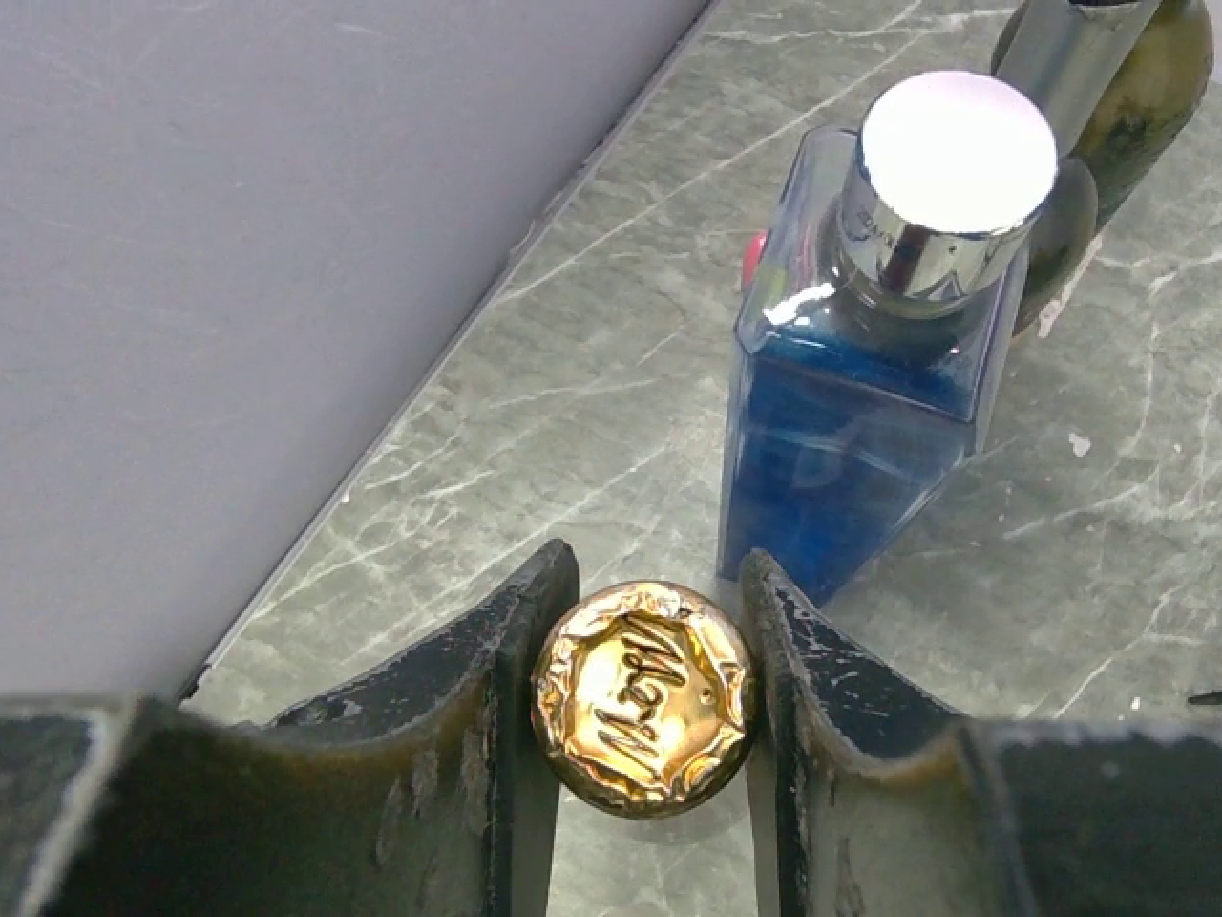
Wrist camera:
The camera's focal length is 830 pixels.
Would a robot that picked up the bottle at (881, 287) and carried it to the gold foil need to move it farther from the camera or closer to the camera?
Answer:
Closer
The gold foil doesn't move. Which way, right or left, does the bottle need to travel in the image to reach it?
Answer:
Left
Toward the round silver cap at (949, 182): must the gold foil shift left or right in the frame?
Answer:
Right
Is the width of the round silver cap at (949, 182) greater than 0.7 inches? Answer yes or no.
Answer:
Yes
